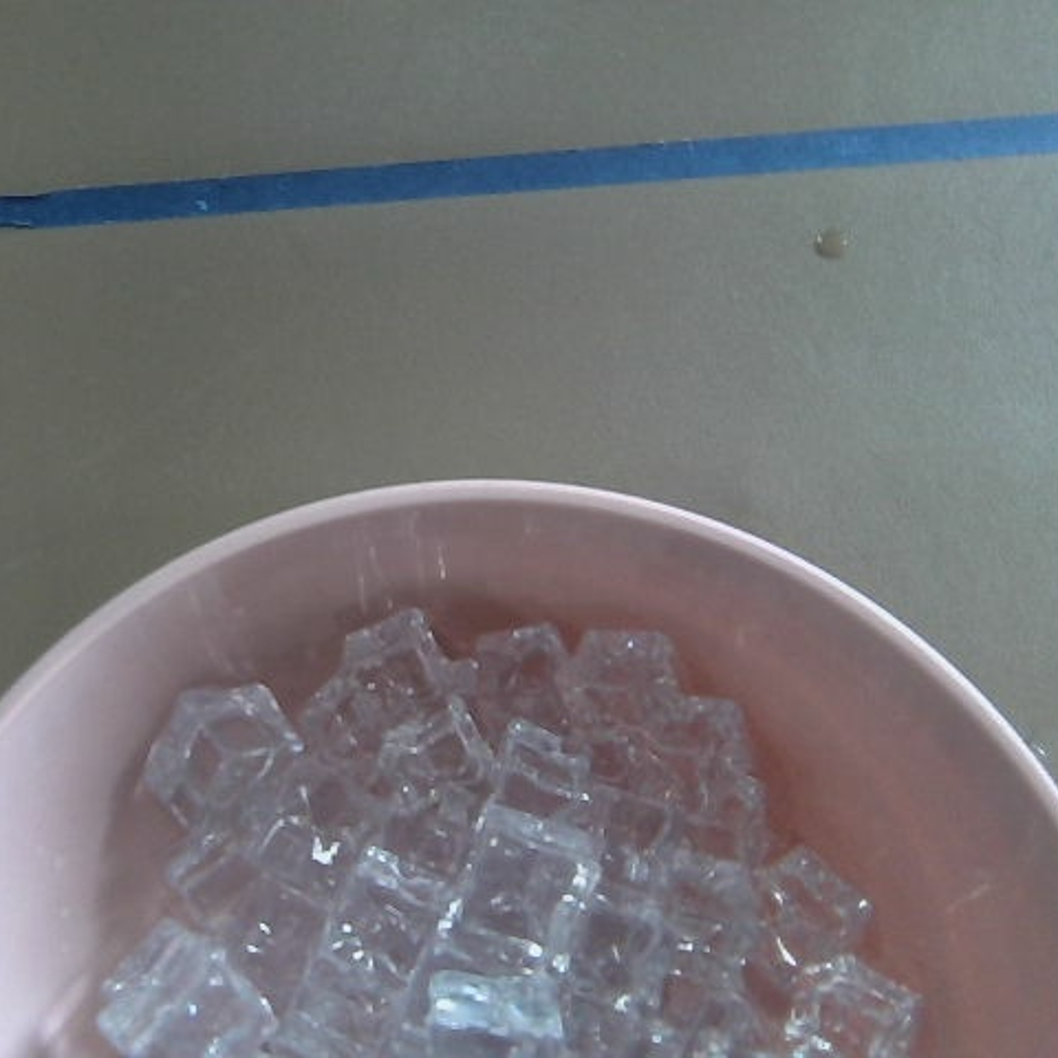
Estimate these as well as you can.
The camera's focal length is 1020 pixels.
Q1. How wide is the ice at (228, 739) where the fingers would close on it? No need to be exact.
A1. 3 cm

